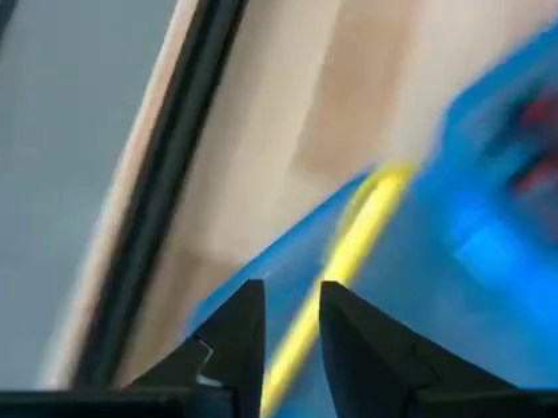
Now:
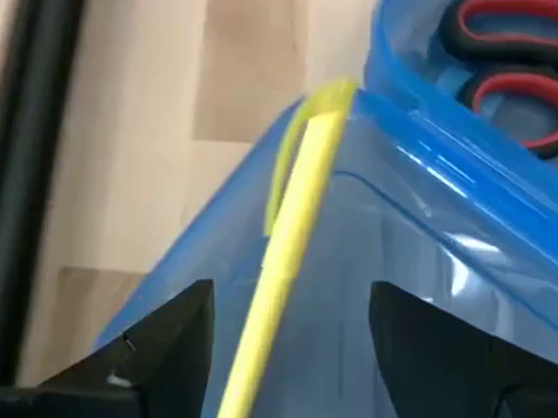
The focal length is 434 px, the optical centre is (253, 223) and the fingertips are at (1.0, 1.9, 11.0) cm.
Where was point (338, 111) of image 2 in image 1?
[398, 183]
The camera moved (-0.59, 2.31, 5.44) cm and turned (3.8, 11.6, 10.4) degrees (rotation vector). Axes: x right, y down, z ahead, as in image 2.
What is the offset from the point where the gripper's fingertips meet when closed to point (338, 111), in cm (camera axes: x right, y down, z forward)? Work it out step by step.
Match in image 1: (398, 183)
Lens distortion: small
With the camera's turn undone = (398, 183) rotated by (-3.8, -11.6, -10.4) degrees = (299, 196)
Parallax in y = 196 − 111 = 85 px
Pixels from centre = 196 − 223 = -27 px
Depth = (focal length × move down − pixels from centre × move ahead) ÷ parallax = (434 × 2.31 − (-27) × 5.44) ÷ 85 = (1002.54 − (-146.88)) ÷ 85 = 1149.42 ÷ 85 = 13.5 cm
Right of the camera = (x − centre x) × depth ÷ focal length = (338 − 253) × 13.5 ÷ 434 = 2.6 cm
Down from the camera = (y − centre y) × depth ÷ focal length = (111 − 223) × 13.5 ÷ 434 = -3.5 cm
Offset = (right, down, depth) − fingertips = (2.6, -3.5, 13.5) − (1.0, 1.9, 11.0) = (1.6, -5.4, 2.5) cm
Would closing now pinch that exact spot? no
